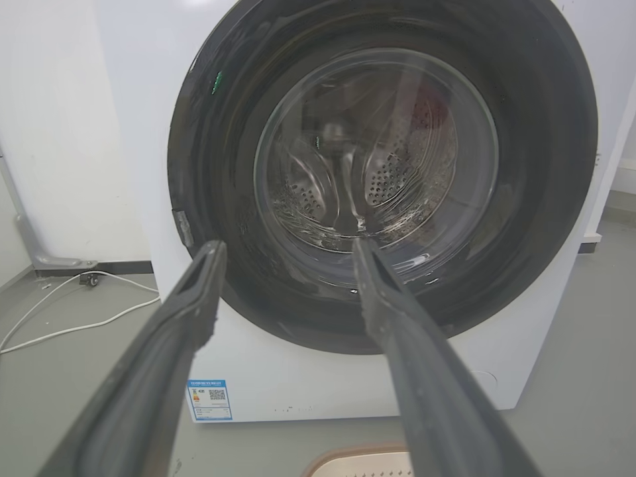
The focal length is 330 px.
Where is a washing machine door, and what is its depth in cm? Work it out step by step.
Pixel: (542, 166)
Opposite edges: (168, 177), (590, 177)
Span in pixels = 590 − 168 = 422 px
True span ≈ 48.5 cm
Distance = focal length × true span / span in pixels = 330 × 48.5 / 422 = 37.9 cm
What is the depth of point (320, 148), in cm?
43.2
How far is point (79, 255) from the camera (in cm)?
110.7
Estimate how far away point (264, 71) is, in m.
0.337
